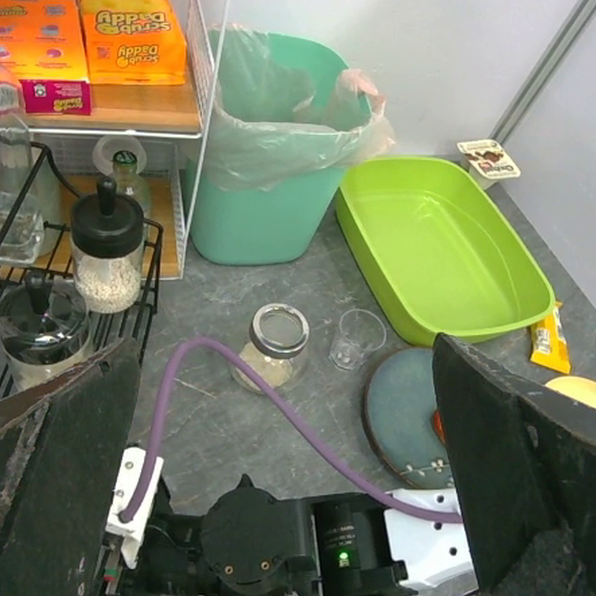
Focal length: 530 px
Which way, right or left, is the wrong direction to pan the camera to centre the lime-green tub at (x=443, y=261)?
left
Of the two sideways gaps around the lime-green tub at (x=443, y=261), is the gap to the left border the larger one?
yes
